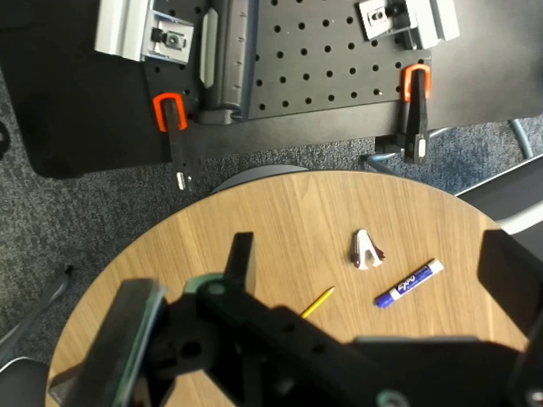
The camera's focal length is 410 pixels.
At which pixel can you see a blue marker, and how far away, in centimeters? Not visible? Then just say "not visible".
(409, 284), 67.9 cm
